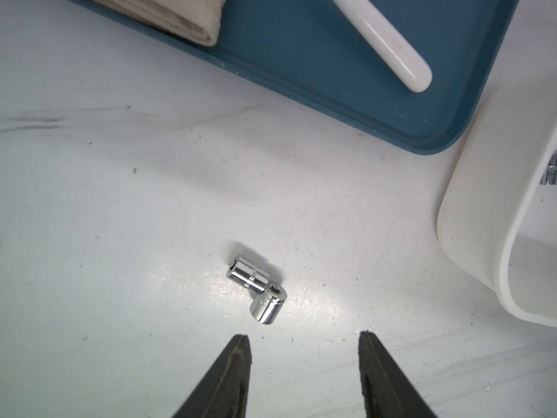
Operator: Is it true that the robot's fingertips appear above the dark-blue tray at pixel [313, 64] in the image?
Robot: No.
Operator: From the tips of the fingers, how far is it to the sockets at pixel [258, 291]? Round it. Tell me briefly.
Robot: About 6 centimeters straight-line.
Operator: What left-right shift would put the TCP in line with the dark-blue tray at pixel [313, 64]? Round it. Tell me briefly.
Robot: My estimate is 1 centimeter right.
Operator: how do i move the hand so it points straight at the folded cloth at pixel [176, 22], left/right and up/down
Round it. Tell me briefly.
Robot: You'd go 5 centimeters left and 11 centimeters up.
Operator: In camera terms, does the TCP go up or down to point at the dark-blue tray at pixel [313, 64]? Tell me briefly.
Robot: Shift up.
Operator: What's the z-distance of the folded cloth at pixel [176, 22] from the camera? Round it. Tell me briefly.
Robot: Its depth is about 11 centimeters.
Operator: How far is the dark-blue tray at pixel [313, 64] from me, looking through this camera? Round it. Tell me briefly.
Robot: That's 14 centimeters.
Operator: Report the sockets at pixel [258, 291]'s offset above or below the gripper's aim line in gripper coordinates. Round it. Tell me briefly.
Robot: Move 3 centimeters down.
